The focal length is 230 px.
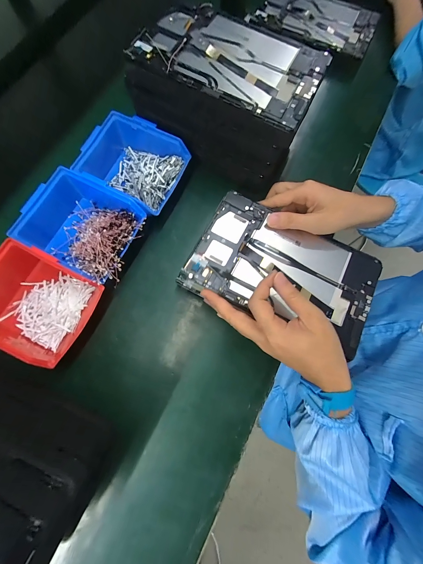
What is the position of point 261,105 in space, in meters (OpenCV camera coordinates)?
(0.063, -0.222, 0.294)

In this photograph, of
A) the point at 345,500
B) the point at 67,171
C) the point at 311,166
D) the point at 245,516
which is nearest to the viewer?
the point at 345,500

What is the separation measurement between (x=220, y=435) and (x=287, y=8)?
817mm

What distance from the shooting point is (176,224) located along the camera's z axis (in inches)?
15.38

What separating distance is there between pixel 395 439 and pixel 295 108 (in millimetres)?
388

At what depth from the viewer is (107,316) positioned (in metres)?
0.33

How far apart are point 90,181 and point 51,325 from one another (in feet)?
0.68

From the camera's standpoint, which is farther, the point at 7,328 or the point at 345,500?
the point at 7,328

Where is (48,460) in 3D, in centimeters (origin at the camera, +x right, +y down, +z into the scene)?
(-12.5, 13.7, 17.9)

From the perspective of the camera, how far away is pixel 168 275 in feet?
1.20

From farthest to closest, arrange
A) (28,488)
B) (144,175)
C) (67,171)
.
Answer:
1. (144,175)
2. (67,171)
3. (28,488)

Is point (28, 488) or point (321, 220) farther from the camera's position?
point (321, 220)

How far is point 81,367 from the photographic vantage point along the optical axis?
12.40 inches

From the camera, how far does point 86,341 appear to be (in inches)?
12.63

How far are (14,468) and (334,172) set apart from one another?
22.79 inches

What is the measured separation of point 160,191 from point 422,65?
1.883ft

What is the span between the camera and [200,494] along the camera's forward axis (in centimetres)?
29.9

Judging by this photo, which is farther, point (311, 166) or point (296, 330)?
point (311, 166)

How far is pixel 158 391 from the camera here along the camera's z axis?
0.33 metres

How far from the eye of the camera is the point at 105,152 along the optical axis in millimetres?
400

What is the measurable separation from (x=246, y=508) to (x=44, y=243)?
1221 millimetres

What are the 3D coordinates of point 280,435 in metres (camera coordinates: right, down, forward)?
(0.138, 0.307, 0.469)

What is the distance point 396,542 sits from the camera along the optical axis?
0.22 m
